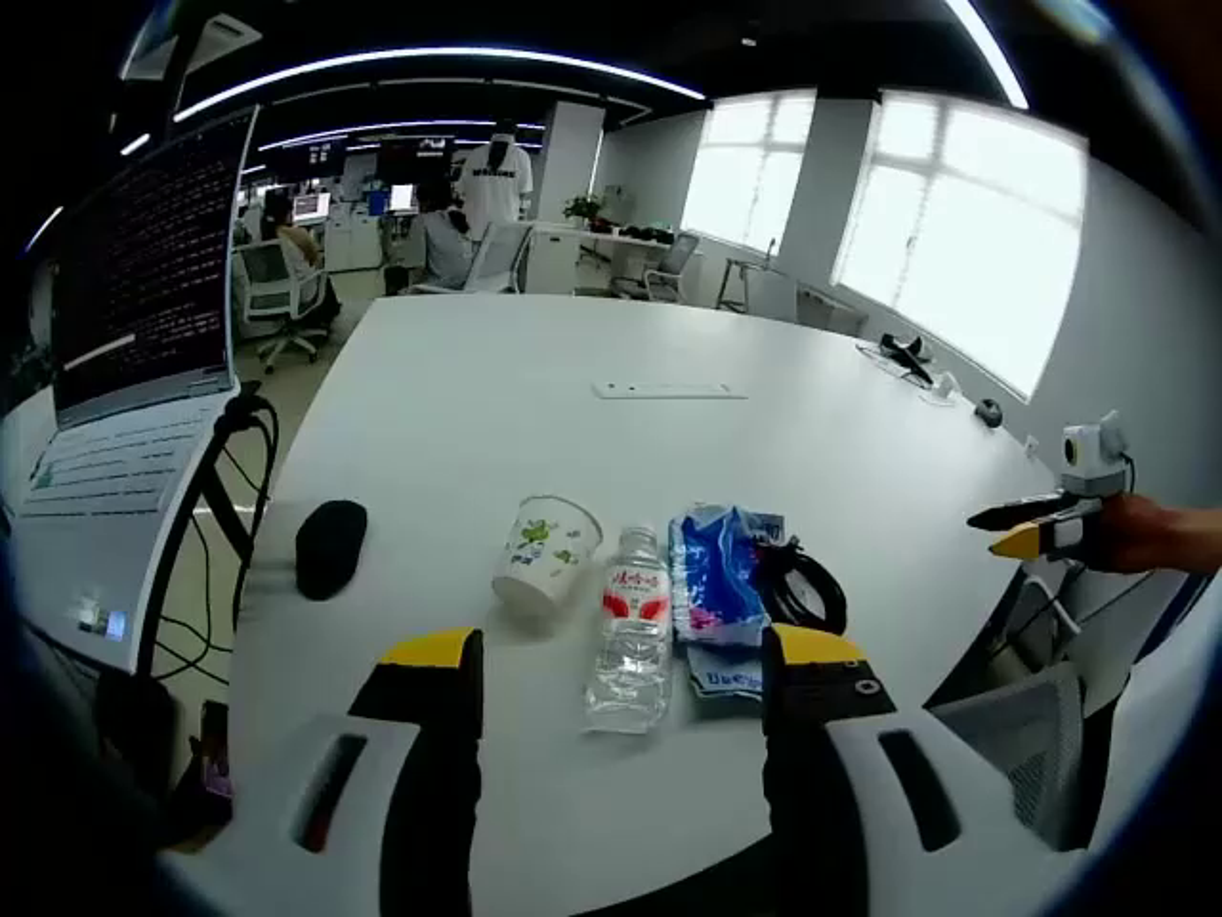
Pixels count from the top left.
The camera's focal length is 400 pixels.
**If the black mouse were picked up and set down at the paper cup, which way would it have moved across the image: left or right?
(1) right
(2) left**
1

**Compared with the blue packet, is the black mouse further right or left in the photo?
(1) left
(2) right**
1

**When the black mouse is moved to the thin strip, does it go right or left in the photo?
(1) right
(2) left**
1

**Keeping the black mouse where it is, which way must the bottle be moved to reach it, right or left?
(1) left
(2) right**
1

